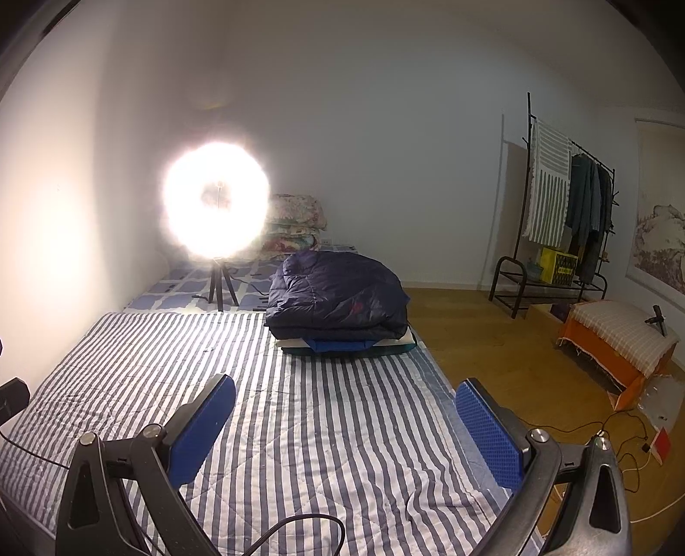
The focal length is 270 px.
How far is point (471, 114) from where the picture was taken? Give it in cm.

Around 164.5 cm.

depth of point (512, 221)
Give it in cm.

Depth: 193.8 cm.

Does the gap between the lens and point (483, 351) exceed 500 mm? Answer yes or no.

yes

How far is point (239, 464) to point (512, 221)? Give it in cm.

Straight line: 243.7 cm.

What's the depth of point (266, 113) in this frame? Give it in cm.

154.1 cm from the camera.

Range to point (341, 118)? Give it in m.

Maybe 1.631 m.

